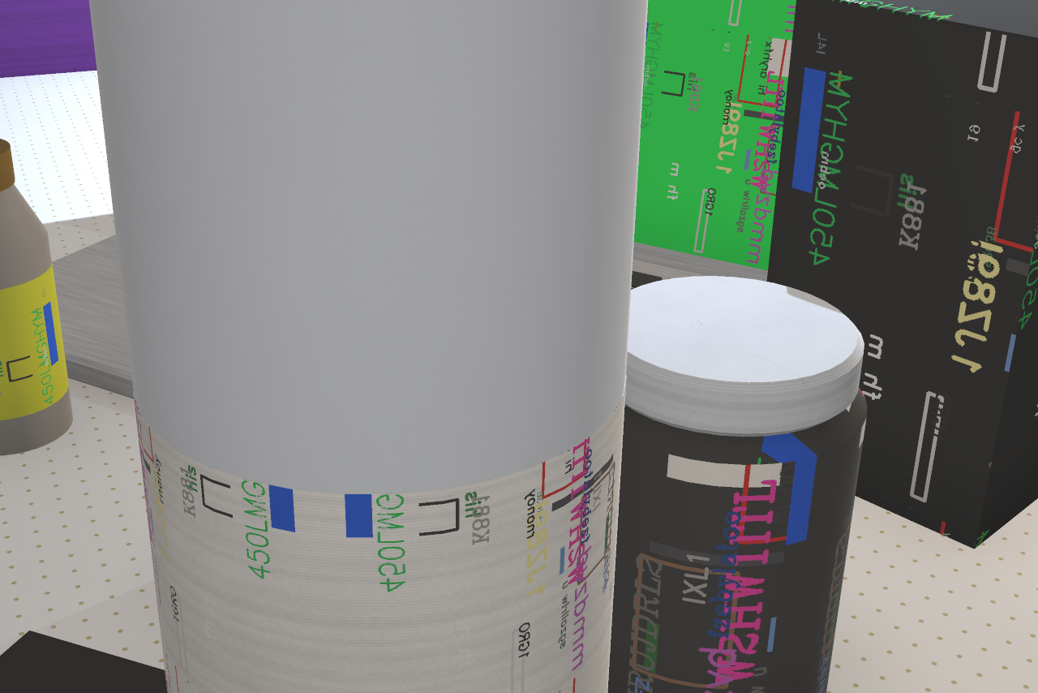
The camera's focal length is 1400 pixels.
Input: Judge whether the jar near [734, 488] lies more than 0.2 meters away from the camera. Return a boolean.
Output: True
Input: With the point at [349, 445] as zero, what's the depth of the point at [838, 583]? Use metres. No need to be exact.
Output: 0.17 meters
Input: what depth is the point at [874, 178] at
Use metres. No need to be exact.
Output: 0.46 meters
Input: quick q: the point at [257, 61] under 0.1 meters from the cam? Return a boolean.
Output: False
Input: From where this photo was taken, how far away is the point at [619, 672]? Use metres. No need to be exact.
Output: 0.38 meters
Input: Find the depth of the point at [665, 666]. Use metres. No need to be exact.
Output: 0.37 meters
